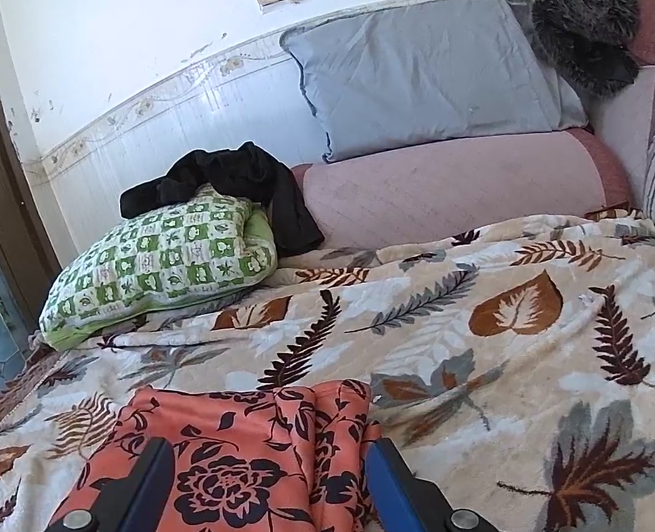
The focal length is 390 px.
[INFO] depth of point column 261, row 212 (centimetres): 83
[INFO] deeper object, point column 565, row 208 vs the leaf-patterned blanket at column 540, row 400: point column 565, row 208
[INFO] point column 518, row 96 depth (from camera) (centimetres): 74
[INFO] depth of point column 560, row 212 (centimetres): 65
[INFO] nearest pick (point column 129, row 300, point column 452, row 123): point column 129, row 300
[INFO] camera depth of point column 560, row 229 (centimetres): 63
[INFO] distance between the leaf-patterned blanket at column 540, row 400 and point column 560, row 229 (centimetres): 46
